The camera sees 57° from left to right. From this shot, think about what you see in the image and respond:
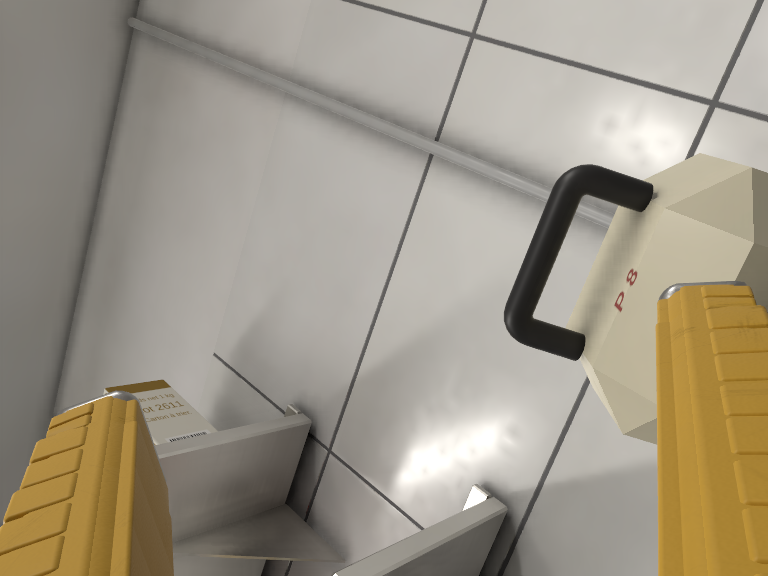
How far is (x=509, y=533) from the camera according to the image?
0.837 metres

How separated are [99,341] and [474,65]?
0.975 meters

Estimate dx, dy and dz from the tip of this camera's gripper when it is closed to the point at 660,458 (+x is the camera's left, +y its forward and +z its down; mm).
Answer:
(-35, -68, -1)

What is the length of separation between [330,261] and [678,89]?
0.508 meters

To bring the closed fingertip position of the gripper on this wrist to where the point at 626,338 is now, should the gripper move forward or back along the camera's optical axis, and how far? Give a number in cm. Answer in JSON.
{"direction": "forward", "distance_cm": 23.5}

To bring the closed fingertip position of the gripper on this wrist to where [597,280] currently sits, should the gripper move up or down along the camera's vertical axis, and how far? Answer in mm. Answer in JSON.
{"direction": "up", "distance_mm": 30}

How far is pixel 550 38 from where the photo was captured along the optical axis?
31.07 inches

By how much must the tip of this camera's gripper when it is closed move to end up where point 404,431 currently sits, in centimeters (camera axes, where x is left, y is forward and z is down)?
(-2.3, 76.7, 16.5)

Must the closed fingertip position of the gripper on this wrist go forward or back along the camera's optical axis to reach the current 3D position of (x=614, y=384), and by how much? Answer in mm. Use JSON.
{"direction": "forward", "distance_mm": 242}

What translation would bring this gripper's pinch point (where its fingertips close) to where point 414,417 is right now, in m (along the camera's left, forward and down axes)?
(-0.036, 0.756, 0.144)

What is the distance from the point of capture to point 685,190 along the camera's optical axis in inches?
15.65

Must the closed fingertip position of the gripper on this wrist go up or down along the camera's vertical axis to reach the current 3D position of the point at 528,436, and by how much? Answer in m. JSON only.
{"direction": "down", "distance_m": 0.147}

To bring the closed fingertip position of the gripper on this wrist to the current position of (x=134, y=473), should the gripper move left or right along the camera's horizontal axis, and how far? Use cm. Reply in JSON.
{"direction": "left", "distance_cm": 5.0}

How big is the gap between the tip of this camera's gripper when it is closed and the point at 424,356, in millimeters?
747

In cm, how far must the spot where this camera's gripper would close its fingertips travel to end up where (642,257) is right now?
27.2

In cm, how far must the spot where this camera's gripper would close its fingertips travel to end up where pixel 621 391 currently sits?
27.8

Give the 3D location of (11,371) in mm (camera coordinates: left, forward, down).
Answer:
(765, 1453, 172)

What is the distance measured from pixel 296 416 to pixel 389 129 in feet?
1.412

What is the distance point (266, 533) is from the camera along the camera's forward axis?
0.999m

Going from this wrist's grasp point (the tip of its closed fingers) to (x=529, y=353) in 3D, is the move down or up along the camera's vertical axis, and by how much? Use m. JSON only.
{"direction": "down", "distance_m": 0.051}
